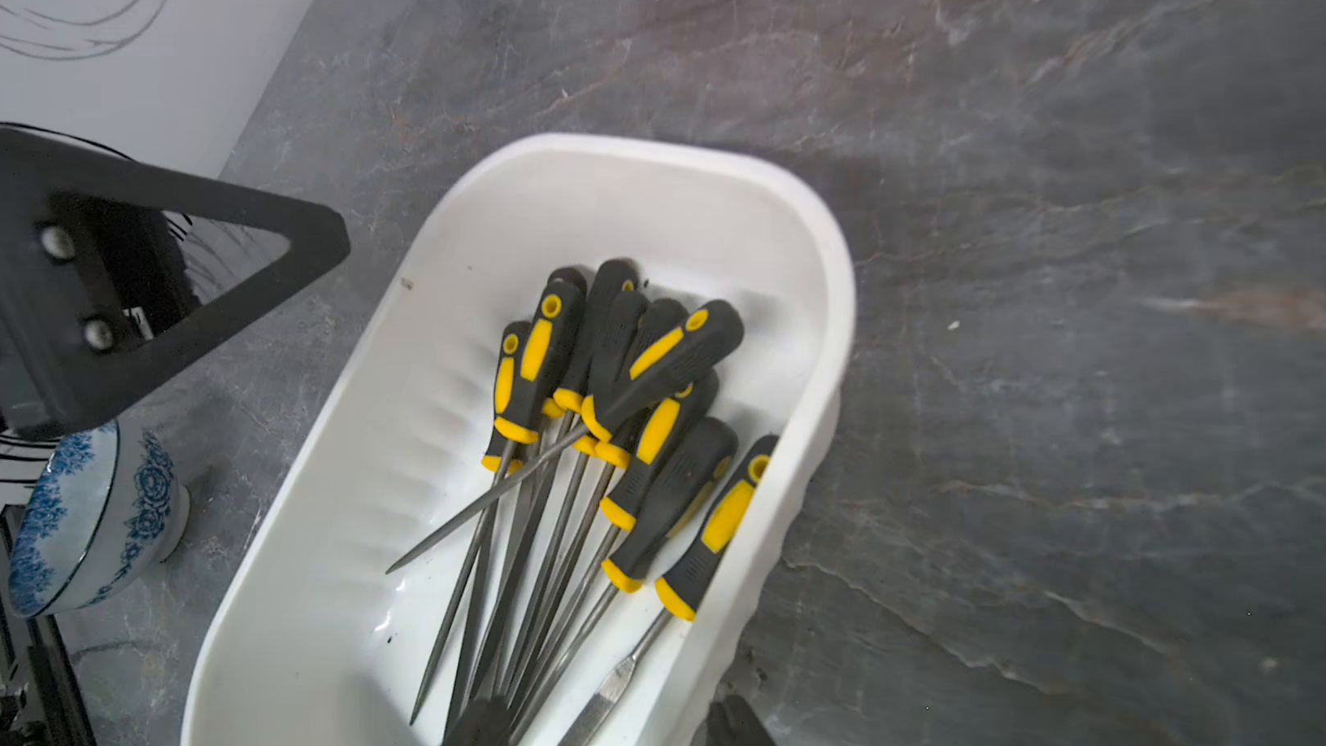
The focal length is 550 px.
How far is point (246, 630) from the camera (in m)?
0.205
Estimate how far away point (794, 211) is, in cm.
13.3
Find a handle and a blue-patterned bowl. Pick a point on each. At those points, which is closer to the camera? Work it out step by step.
Handle: pixel (682, 585), depth: about 17.0 cm
Blue-patterned bowl: pixel (108, 500), depth: about 29.9 cm
Comparison: 17.0 < 29.9
Answer: handle
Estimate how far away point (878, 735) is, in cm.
14.7
